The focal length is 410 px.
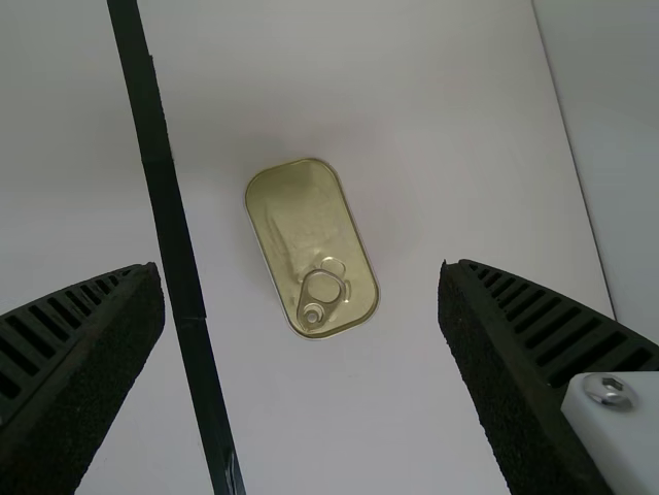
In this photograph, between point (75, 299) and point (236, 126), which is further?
point (236, 126)

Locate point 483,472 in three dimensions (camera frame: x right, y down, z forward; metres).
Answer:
(0.108, 0.159, 0.283)

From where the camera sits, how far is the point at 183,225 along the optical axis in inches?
10.31

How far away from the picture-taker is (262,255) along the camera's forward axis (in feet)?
0.884

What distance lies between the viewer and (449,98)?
309 millimetres

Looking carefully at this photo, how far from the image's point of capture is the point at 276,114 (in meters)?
0.281

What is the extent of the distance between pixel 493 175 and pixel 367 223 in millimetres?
109

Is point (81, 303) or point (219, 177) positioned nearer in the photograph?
point (81, 303)

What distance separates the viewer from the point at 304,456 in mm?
261

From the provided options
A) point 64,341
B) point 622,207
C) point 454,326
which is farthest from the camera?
point 622,207

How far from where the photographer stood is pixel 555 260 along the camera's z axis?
0.312 metres

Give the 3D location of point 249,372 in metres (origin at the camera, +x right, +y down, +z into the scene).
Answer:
(-0.052, 0.081, 0.260)

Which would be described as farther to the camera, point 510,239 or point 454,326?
point 510,239

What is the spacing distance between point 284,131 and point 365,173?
0.063 m

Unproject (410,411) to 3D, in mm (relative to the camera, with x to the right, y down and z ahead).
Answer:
(55, 114, 278)

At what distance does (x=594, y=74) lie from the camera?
0.296 meters

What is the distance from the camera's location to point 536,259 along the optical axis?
30.9cm

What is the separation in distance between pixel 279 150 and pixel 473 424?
0.236 metres

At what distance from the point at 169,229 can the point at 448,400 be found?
223 mm

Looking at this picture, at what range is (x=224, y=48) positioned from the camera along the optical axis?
0.914 ft

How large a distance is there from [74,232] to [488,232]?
0.928 feet

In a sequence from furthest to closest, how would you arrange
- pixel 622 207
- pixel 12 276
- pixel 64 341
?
pixel 622 207 → pixel 12 276 → pixel 64 341

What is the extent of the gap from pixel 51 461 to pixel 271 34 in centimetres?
28.9
